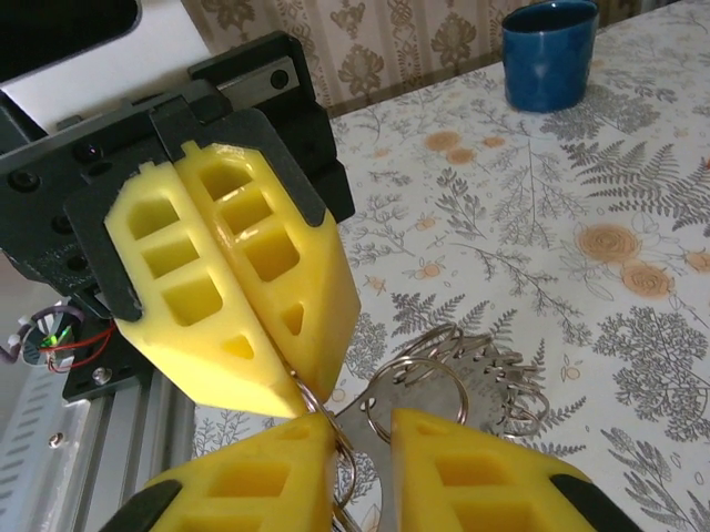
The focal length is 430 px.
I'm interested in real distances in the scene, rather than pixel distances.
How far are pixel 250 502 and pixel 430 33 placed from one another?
2.215 feet

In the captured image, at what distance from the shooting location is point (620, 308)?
0.906 feet

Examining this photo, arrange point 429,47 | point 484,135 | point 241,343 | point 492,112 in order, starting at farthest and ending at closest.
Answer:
point 429,47
point 492,112
point 484,135
point 241,343

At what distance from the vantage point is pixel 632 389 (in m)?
0.24

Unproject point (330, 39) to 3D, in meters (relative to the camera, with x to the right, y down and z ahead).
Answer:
(-0.039, -0.310, 0.590)

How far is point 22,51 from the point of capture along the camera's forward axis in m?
0.10

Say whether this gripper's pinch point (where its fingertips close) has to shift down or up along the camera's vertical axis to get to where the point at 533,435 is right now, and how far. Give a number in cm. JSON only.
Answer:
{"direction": "down", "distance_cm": 5.5}

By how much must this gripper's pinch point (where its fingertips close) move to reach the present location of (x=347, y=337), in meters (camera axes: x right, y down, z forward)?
(-0.004, -0.019, 0.009)

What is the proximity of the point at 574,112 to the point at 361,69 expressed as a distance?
30.9cm

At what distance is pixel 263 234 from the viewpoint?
95 millimetres

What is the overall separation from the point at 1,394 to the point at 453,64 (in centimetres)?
67.0

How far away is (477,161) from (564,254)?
0.15 m

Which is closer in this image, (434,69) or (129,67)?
(129,67)

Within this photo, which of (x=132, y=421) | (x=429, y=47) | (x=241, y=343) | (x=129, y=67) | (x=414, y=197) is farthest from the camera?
(x=429, y=47)

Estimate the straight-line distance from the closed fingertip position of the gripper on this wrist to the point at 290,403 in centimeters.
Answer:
1.9

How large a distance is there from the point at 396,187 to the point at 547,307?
19.7cm

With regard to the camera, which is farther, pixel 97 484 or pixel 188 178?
pixel 97 484

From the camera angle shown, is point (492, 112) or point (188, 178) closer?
point (188, 178)

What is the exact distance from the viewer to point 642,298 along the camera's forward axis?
0.28 m

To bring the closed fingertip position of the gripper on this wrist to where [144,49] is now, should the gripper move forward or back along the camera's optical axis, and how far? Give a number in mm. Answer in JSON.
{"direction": "forward", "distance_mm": 24}

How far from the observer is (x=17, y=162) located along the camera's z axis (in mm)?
105

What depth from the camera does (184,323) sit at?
0.09 meters

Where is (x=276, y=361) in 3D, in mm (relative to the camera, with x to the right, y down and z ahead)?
(-16, 19, 83)

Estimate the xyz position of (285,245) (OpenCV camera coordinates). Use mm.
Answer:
(-16, -5, 98)

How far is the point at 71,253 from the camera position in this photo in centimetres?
12.4

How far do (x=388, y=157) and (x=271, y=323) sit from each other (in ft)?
1.35

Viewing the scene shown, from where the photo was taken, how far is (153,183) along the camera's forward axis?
0.322ft
